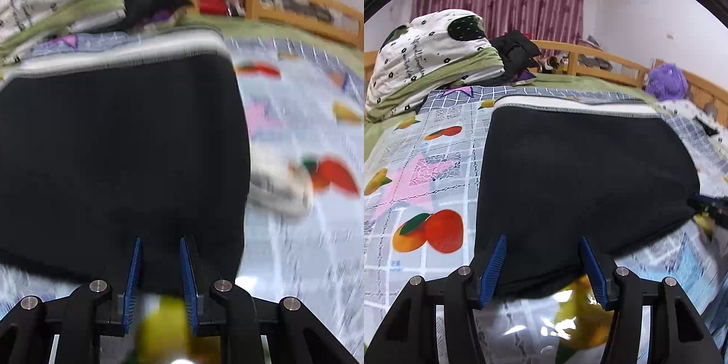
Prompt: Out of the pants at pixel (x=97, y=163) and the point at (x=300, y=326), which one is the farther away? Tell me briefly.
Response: It would be the pants at pixel (x=97, y=163).

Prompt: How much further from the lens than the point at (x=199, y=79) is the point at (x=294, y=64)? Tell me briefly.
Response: I'd say 198 millimeters.

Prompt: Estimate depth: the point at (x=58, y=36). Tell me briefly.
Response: 528 millimeters.

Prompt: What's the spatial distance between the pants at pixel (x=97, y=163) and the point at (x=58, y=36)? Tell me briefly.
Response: Somewhere around 666 millimeters.

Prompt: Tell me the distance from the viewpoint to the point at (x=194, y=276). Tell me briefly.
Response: 83 millimeters.

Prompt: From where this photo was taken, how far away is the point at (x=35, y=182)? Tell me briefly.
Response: 143 millimeters from the camera.

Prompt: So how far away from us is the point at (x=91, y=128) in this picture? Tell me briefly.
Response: I'd say 170 millimeters.

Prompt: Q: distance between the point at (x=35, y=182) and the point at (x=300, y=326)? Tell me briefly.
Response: Straight line: 178 millimeters.

